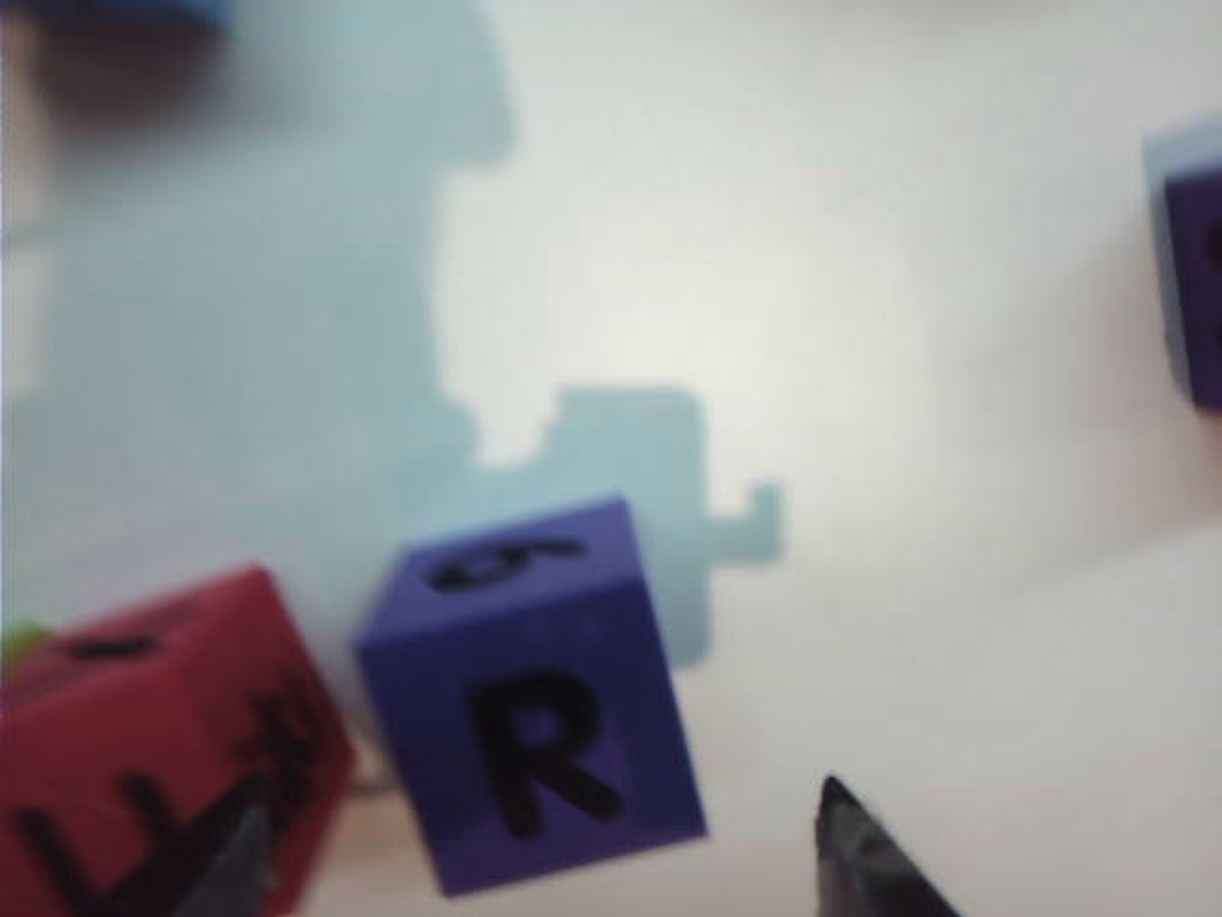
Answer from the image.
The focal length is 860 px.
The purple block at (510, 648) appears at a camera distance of 5.7 in.
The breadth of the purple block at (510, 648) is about 1.9 in.
